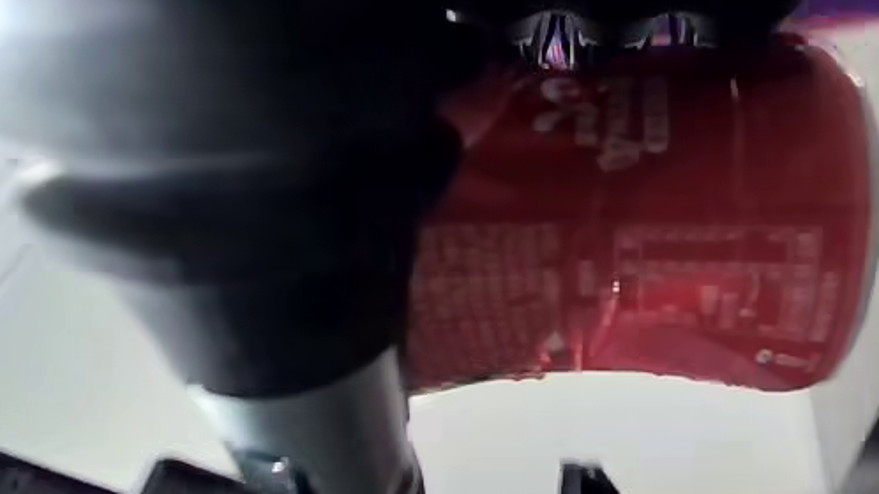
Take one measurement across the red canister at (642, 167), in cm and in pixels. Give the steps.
Actual size ≈ 5.1 cm
Opposite edges: (642, 370), (643, 51)
Size in the image = √((643 − 642)² + (370 − 51)²) = 319 px
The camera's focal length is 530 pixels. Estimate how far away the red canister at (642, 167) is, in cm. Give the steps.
Distance from the camera = focal length × actual size / size in the image = 530 × 5.1 / 319 = 8.5 cm
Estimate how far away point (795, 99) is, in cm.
7.9
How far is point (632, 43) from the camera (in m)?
0.088
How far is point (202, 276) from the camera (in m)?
0.055
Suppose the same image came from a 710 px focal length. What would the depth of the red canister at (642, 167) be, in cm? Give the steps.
Distance from the camera = focal length × actual size / size in the image = 710 × 5.1 / 319 = 11.4 cm
